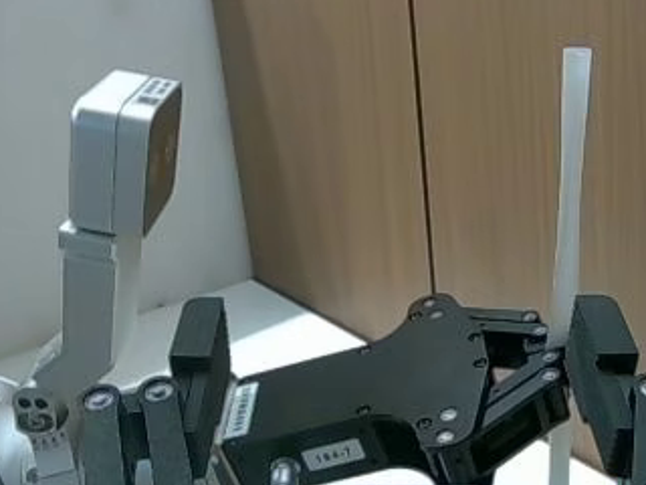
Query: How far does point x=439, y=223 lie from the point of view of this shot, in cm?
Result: 63.9cm
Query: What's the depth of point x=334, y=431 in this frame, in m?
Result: 0.270m
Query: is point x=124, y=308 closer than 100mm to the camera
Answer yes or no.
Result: no
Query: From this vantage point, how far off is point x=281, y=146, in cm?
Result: 84.8cm
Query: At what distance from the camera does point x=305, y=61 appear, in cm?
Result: 75.6cm
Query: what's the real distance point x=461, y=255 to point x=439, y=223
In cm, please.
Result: 3.3cm
